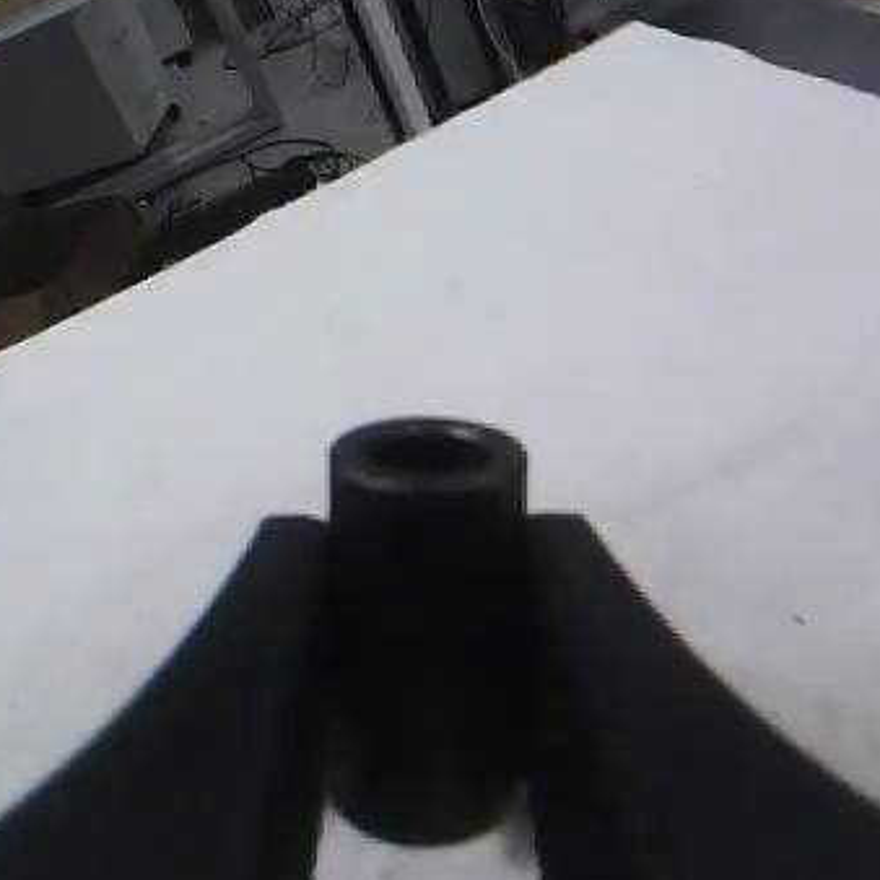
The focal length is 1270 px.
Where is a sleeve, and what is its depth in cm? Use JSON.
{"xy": [424, 639], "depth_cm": 10.5}
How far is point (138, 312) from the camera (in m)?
0.749
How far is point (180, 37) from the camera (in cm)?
365.6
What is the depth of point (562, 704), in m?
0.096
